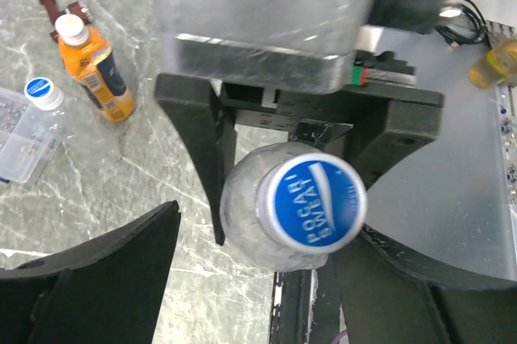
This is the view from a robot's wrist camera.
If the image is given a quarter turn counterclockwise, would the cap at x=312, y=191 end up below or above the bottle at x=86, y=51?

above

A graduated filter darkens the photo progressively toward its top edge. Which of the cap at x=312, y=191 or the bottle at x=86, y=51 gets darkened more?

the bottle

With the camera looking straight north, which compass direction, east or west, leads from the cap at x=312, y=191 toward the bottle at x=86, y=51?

west

